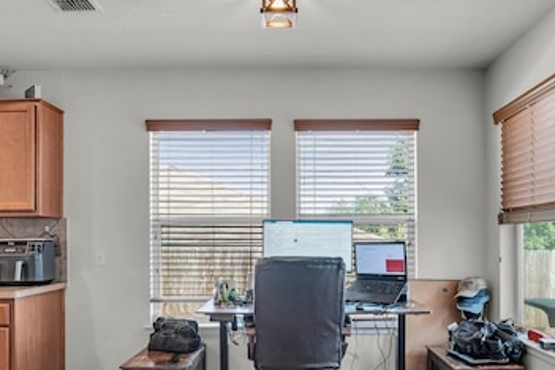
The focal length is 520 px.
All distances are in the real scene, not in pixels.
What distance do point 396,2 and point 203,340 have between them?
254 centimetres

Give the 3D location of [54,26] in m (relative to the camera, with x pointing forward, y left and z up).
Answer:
(3.22, 1.29, 0.91)

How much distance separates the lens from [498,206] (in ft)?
11.6

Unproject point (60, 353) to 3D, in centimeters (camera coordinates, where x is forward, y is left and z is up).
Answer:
(374, 157, -123)

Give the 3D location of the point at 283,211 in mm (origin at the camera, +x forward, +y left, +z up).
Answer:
(3808, -51, -199)

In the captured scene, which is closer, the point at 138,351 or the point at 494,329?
the point at 494,329

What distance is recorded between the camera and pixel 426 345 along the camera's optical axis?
3.61 metres

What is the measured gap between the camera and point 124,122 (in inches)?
155

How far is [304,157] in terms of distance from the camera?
3887 mm

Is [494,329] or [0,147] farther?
[0,147]

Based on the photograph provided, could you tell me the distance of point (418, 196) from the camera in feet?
12.5

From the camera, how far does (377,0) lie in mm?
2837

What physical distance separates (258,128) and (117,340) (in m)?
1.86

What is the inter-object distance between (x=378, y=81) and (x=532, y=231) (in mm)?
1519

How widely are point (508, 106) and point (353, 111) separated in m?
1.06

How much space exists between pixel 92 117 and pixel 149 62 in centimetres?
60

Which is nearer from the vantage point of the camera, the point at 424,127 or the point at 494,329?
the point at 494,329

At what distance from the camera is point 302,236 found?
3.54 metres

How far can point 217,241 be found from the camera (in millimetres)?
3860

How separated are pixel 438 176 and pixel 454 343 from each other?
126cm

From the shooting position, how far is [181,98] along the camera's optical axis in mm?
3937
